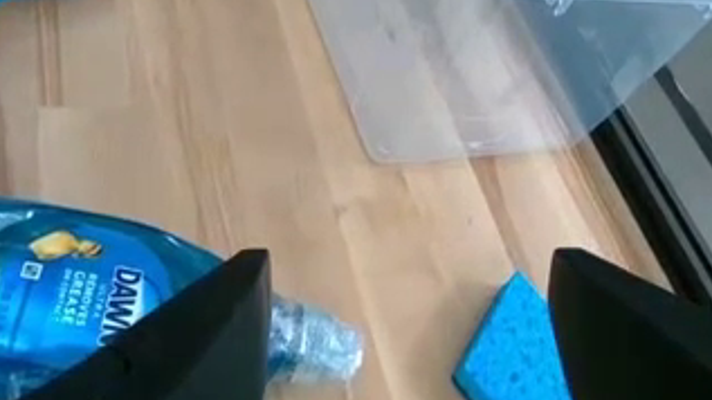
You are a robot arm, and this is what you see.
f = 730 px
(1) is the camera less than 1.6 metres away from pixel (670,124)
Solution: No.
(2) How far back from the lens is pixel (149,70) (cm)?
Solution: Pixel (149,70) sits about 37 centimetres away.
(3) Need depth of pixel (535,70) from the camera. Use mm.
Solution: About 355 millimetres.
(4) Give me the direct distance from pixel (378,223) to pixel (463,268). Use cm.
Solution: Looks like 5 centimetres.
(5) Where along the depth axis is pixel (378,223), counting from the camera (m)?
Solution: Approximately 0.37 metres.
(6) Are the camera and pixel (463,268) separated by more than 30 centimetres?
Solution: Yes.
